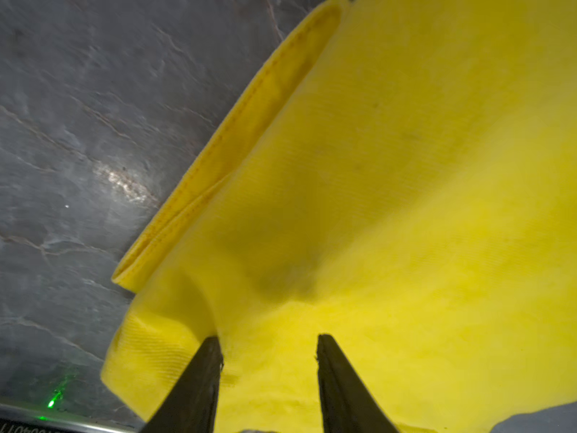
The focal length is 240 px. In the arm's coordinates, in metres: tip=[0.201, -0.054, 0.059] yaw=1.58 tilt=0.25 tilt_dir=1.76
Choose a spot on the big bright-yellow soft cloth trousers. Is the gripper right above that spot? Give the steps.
Big bright-yellow soft cloth trousers: at (355, 239)
Going straight down, the gripper lands at: (252, 313)
Gap right in the picture ≈ 0.048 m
Gap up in the picture ≈ 0.030 m
Picture right, in the arm's axes = (cos(yaw), sin(yaw)) = (cos(1.58), sin(1.58)) = (-0.009, 1.000)
Picture up, in the arm's axes = (-sin(yaw), cos(yaw)) = (-1.000, -0.009)
Move = gap right × picture right + gap up × picture up = 0.048 × (-0.009, 1.000) + 0.030 × (-1.000, -0.009) = (-0.030, 0.048) m
Target = tip + move = (0.201, -0.054) + (-0.030, 0.048) = (0.171, -0.006) m
Distance to move = √((-0.030)² + 0.048²) = 0.057 m
Lined up (within 0.02 m)? 0.057 ≥ 0.02, so no
